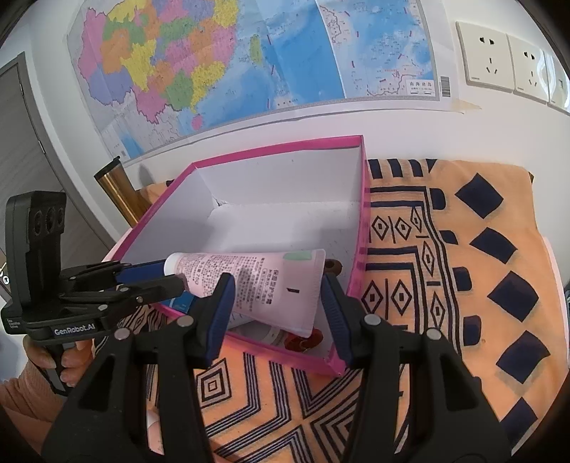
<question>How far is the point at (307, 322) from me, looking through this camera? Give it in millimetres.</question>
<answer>114</answer>
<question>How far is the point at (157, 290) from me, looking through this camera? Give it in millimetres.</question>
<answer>141</answer>
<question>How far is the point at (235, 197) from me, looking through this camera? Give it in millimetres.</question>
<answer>396</answer>
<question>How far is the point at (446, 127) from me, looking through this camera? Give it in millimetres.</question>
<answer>207</answer>
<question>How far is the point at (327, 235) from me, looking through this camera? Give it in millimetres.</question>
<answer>286</answer>
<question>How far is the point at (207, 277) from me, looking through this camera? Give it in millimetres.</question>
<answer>152</answer>
